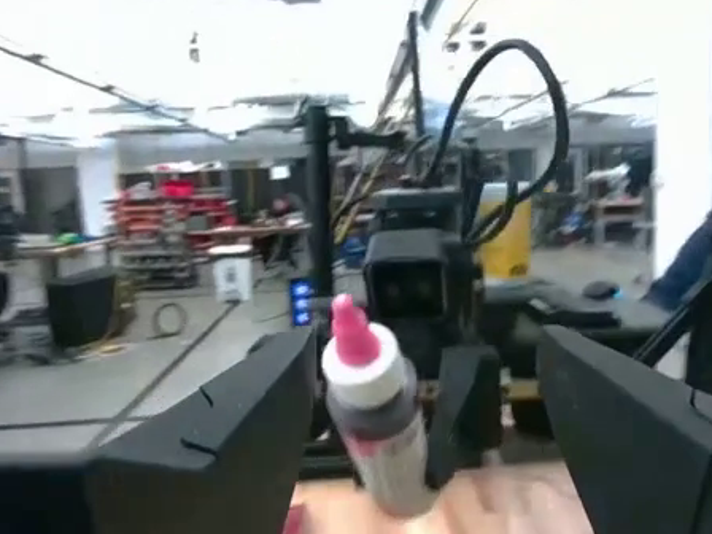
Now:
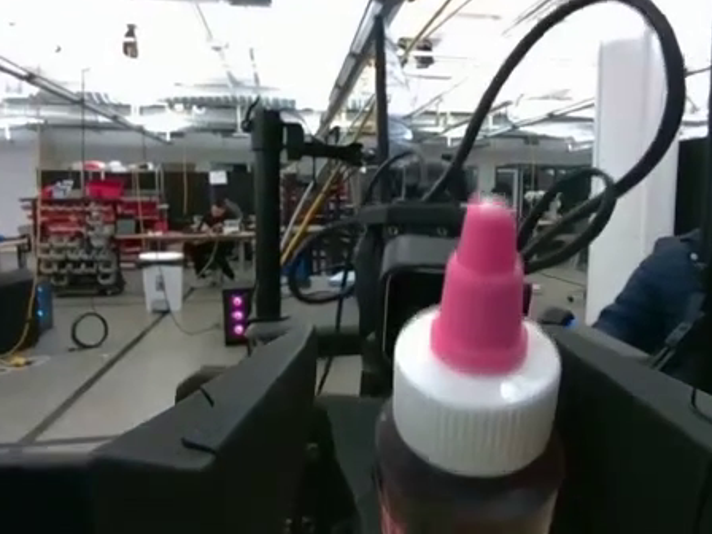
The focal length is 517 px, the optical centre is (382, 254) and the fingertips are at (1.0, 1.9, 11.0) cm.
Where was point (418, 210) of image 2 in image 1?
[411, 197]
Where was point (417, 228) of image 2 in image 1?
[411, 212]
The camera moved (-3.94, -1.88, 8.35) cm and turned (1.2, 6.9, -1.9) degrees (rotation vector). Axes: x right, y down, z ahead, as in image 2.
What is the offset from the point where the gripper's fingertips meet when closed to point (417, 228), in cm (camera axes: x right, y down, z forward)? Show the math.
Same point in image 1: (411, 212)
Lens distortion: small
Corrected for the turn = (411, 212) rotated by (-1.2, -6.9, 1.9) degrees = (350, 223)
Shift in x = 350 − 417 = -67 px
Pixels from centre = 350 − 382 = -32 px
Depth = (focal length × move right − pixels from centre × move ahead) ÷ shift = (517 × (-3.94) − (-32) × 8.35) ÷ (-67) = (-2036.98 − (-267.2)) ÷ (-67) = -1769.78 ÷ (-67) = 26.4 cm
Right of the camera = (x − centre x) × depth ÷ focal length = (417 − 382) × 26.4 ÷ 517 = 1.8 cm
Down from the camera = (y − centre y) × depth ÷ focal length = (228 − 254) × 26.4 ÷ 517 = -1.3 cm
From the fingertips = (right, down, depth) − fingertips = (1.8, -1.3, 26.4) − (1.0, 1.9, 11.0) = (0.8, -3.2, 15.4) cm
Would the fingertips close on that exact spot? no
